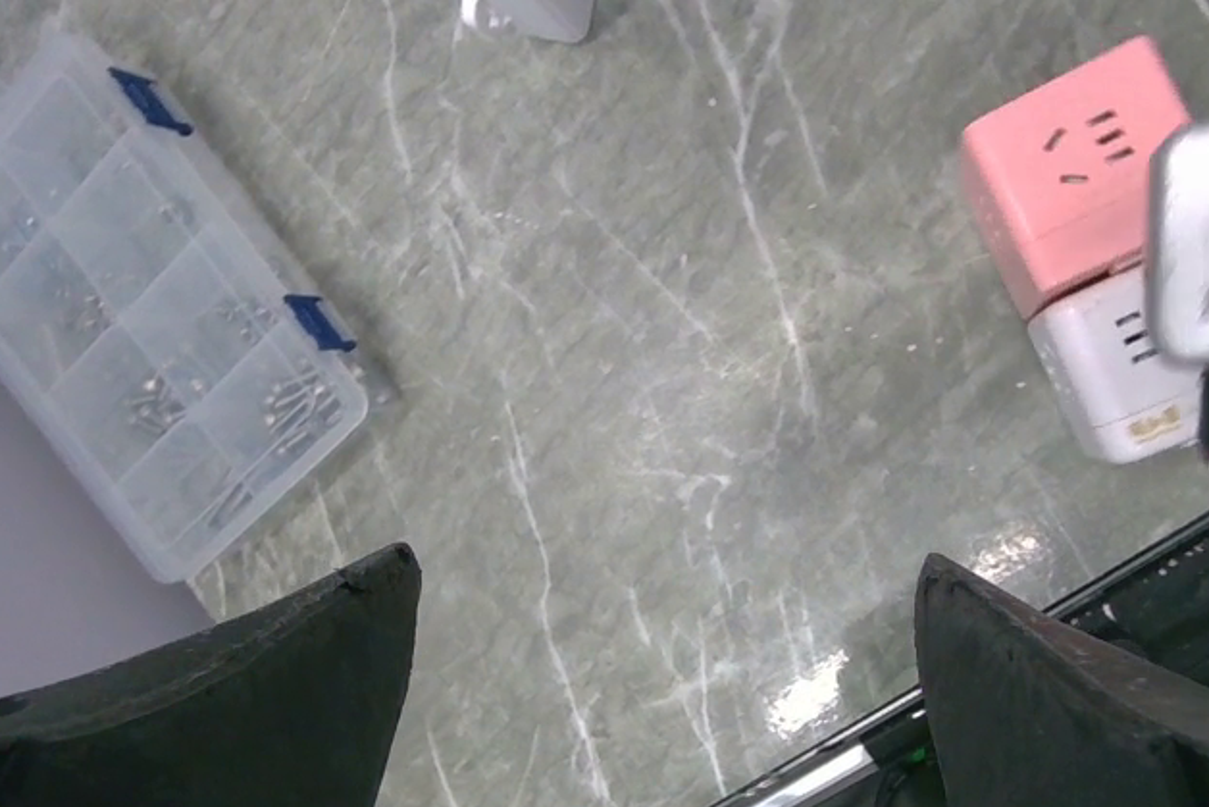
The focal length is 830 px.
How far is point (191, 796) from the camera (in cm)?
8.2
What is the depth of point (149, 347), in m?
0.35
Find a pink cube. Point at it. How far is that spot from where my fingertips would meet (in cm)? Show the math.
Where the fingertips would meet: pixel (666, 565), depth ≈ 14.9 cm
Pink cube: pixel (1061, 145), depth ≈ 25.2 cm
Ahead = object depth − fingertip depth = 25.2 − 14.9 = 10.3 cm
Right of the fingertips ≈ 11.7 cm
Down from the fingertips ≈ -11.6 cm
Straight-line distance = √(ahead² + right² + down²) = √(10.3² + 11.7² + (-11.6)²) = 19.4 cm
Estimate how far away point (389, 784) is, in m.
0.41
